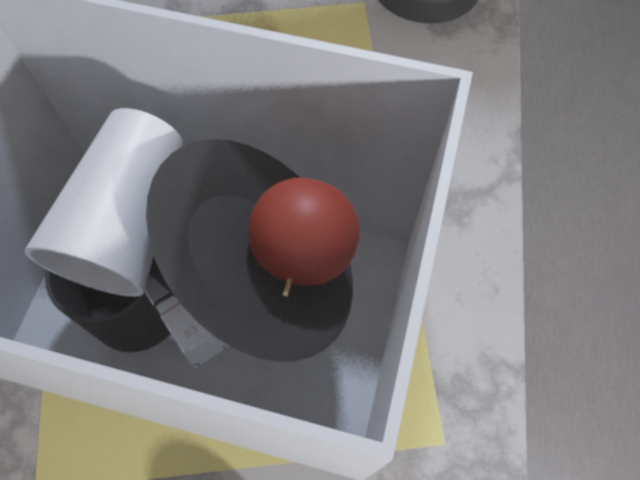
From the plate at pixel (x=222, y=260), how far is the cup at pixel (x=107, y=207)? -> 69 mm
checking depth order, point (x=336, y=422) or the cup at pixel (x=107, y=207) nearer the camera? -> the cup at pixel (x=107, y=207)
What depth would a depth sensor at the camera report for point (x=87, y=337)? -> 487 mm
